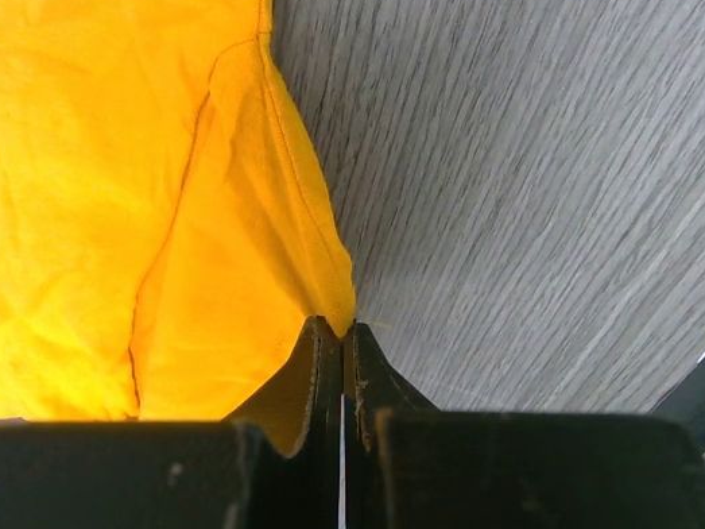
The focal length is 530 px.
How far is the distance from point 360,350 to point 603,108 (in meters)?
0.080

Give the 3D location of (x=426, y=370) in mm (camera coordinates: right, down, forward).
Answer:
(26, 37, 184)

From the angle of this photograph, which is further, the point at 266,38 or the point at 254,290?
the point at 254,290

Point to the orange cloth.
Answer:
[123,180]

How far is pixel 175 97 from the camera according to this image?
0.139m

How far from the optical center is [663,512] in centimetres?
3.1

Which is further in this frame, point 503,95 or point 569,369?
point 569,369

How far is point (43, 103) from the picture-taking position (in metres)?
0.149

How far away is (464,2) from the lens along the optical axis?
0.119 m

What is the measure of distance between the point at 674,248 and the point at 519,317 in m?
0.046

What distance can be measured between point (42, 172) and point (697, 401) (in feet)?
0.750

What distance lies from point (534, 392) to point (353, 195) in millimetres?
90

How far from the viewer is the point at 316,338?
0.400ft

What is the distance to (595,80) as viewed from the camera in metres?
0.121

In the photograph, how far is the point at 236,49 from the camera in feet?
0.425

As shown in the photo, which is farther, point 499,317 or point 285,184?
point 499,317

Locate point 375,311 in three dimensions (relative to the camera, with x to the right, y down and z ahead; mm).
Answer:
(8, 15, 175)

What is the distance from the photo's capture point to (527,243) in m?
0.148
